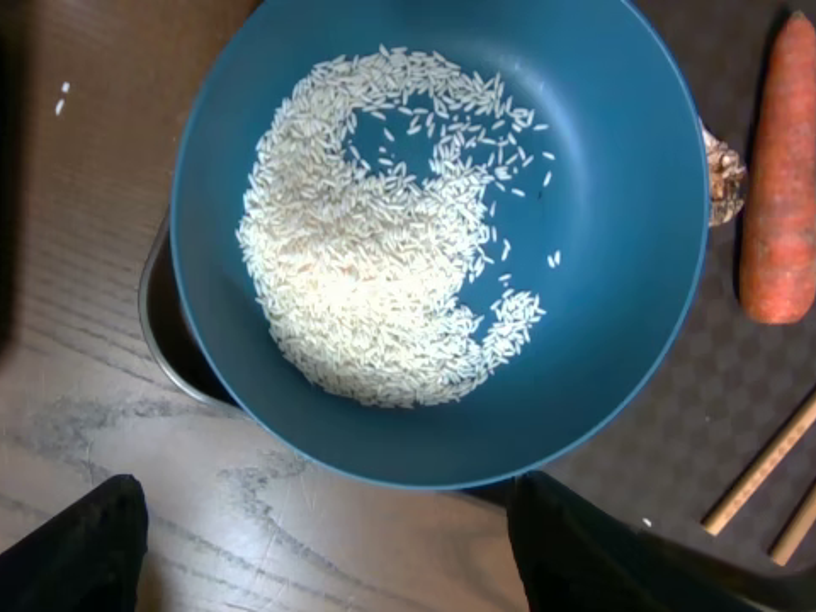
If the robot was trying to centre the light blue bowl seen at (580, 56), did its aim overshoot to the right?
no

Suppose the light blue bowl seen at (580, 56) gets bumped rightward in the photo. Does that move it toward the centre?
no

